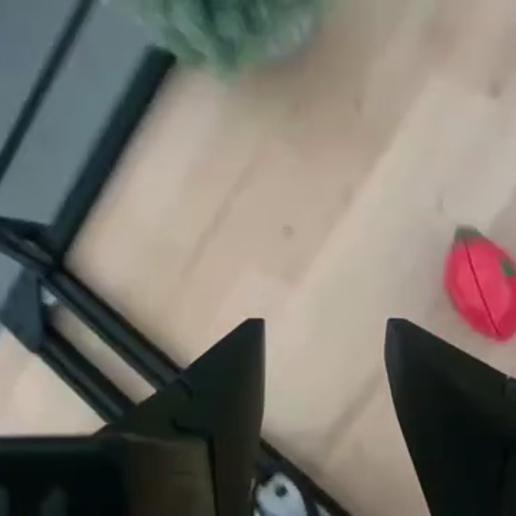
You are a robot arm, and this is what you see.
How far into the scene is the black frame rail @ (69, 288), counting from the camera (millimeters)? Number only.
416
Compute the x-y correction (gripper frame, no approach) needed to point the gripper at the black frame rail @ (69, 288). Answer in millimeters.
left 206, then down 109
